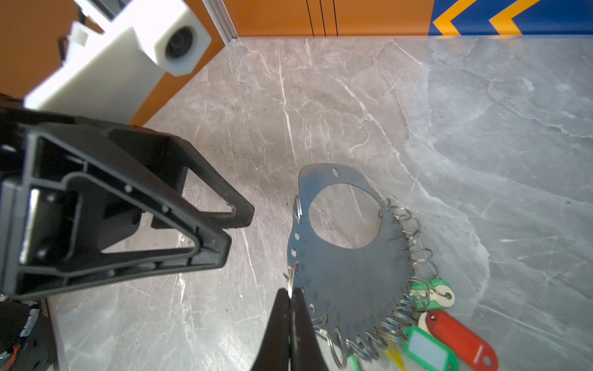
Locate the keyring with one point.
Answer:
[346, 279]

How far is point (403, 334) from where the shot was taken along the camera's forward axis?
170mm

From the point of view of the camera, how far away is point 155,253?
0.094m

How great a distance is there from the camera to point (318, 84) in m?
0.412

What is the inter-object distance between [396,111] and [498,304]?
241 millimetres

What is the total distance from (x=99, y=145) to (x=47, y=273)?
52mm

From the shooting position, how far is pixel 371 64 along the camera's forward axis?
1.285 feet

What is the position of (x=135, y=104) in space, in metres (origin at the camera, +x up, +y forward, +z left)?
(0.045, 0.135, 0.100)

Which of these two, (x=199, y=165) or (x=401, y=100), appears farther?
(x=401, y=100)

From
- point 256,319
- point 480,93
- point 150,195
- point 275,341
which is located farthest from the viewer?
point 480,93

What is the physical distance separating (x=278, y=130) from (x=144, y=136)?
26.9cm

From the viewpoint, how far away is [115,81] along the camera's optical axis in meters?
0.113

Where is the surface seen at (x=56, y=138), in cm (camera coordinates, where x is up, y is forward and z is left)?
(1.3, 7.4, 8.3)

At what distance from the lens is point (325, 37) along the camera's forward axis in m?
0.503

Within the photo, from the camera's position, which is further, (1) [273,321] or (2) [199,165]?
(2) [199,165]

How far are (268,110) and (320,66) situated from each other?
0.145 metres

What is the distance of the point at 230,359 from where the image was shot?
217 millimetres

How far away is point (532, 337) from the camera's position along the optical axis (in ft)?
0.526
